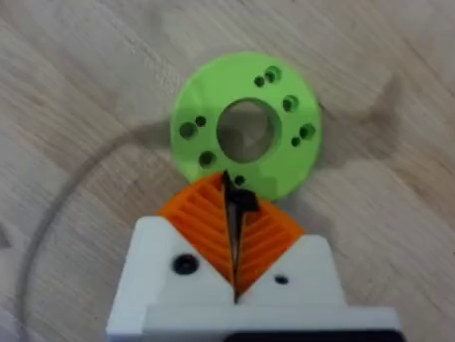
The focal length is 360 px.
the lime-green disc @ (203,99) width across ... 9.0 centimeters.
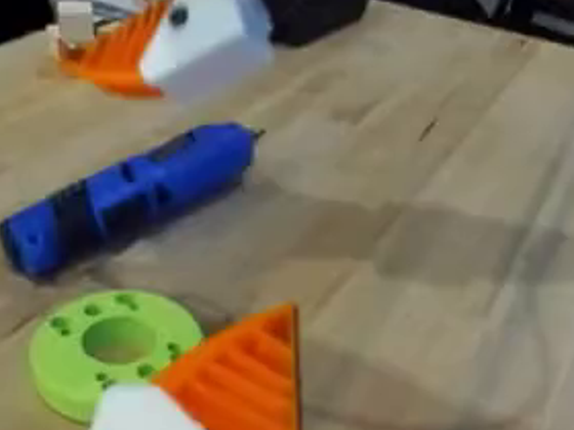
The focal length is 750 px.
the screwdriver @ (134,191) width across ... 5.2 centimeters.
